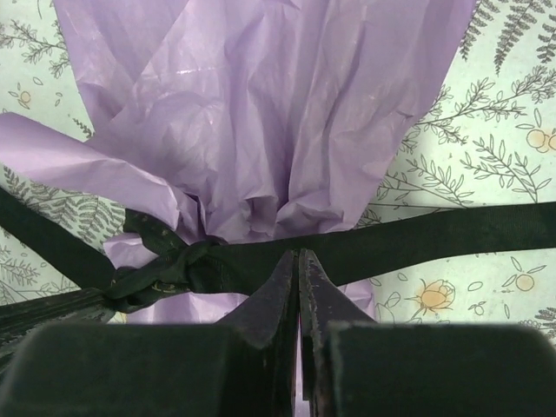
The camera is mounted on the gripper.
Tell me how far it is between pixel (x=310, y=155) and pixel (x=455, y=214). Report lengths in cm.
As the crow flies, pixel (x=310, y=155) to pixel (x=455, y=214) is 9 centimetres.
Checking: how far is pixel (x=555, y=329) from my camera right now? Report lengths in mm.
Pixel (x=555, y=329) has a depth from the camera of 192 millimetres.
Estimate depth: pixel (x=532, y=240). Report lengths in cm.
The z-distance from the camera to pixel (x=532, y=240) is 19 centimetres.
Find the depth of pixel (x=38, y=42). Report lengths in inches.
The range from the camera to pixel (x=38, y=42) is 10 inches.
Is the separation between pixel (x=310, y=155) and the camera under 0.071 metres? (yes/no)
no
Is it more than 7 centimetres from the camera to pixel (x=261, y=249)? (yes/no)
yes
